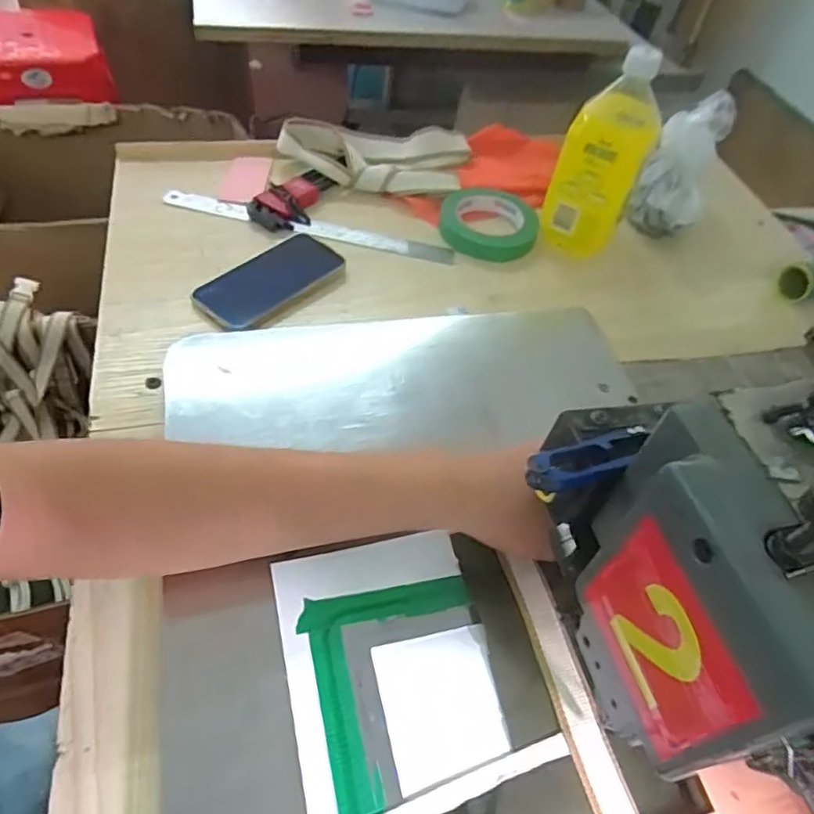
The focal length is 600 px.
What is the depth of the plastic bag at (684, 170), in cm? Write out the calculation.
Edges: (716, 91), (661, 236)
Real size ~ 18.0 cm
Size in pixels = sqrt((716 - 661)**2 + (236 - 91)**2) = 155 px
Distance = focal length * real size / size in pixels = 600 * 18.0 / 155 = 69.7 cm
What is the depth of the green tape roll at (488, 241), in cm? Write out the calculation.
Edges: (438, 225), (539, 225)
Real size ~ 11.4 cm
Size in pixels = 539 - 438 = 101 px
Distance = focal length * real size / size in pixels = 600 * 11.4 / 101 = 67.7 cm
